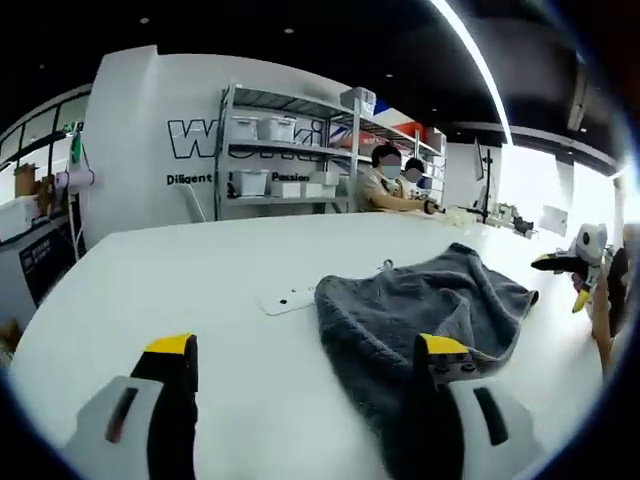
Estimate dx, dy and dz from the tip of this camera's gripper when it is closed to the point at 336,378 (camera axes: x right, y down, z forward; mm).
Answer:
(19, 75, 41)

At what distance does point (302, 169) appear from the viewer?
2402 mm

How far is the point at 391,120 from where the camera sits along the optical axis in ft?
9.200

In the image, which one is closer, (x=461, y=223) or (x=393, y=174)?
(x=461, y=223)

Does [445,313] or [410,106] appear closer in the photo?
[445,313]

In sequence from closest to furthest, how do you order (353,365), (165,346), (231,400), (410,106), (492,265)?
(165,346) → (231,400) → (353,365) → (492,265) → (410,106)

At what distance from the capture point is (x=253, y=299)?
28.6 centimetres

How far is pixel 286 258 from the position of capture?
1.460 feet

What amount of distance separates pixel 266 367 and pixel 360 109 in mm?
2438

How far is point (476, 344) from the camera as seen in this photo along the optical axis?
183 mm

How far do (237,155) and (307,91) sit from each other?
1.150 m

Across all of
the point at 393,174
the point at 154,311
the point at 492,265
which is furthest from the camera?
the point at 393,174

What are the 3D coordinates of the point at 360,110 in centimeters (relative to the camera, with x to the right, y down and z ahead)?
(46.4, -143.6, 197.3)

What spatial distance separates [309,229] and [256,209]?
1612mm

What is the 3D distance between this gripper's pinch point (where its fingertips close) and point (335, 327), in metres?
0.098

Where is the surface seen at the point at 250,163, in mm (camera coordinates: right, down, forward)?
(-722, -834, 2080)

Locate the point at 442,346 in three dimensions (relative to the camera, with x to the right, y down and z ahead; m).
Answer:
(0.064, 0.054, 0.085)

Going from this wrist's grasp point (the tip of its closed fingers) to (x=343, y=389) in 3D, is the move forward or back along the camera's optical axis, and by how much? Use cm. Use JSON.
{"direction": "forward", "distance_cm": 2.9}

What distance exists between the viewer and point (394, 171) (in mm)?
1514

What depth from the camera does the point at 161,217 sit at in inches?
66.86

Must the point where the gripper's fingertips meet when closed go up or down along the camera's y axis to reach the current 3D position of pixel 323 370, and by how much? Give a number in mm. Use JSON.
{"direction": "down", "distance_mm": 72}

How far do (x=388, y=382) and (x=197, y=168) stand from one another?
7.432ft

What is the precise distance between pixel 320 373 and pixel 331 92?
2.878 meters

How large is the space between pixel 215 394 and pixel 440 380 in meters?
0.172

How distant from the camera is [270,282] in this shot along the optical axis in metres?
0.338

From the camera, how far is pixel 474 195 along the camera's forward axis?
3.289 meters

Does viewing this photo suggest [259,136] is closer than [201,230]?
No
